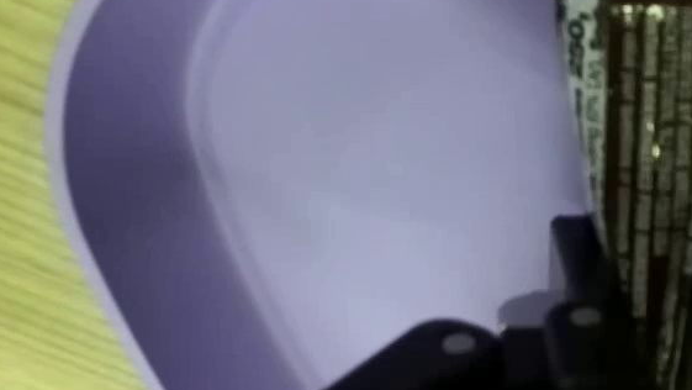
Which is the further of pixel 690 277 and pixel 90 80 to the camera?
pixel 90 80

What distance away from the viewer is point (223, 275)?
0.699ft

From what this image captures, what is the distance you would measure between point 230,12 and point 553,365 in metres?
0.11

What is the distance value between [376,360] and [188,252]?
0.318ft

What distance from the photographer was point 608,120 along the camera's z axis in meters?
0.12

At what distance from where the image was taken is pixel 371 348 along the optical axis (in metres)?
0.22

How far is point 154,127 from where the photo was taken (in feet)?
0.64

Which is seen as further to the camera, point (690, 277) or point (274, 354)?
point (274, 354)

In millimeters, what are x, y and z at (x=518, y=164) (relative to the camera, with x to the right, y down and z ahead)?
(36, -6, 186)

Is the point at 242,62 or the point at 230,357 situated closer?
the point at 242,62

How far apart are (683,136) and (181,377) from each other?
12.7 centimetres

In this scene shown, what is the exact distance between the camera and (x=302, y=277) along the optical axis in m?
0.21

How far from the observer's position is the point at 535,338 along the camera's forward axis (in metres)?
0.13

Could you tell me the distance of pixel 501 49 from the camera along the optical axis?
0.17 metres

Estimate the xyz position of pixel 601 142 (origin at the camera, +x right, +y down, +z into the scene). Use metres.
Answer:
(0.037, -0.008, 0.126)

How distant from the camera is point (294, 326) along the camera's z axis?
221 millimetres

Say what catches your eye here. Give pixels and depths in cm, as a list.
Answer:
- brown-wrapped chocolate bar [691, 79]: 12.0 cm
- purple plate [352, 117]: 19.0 cm
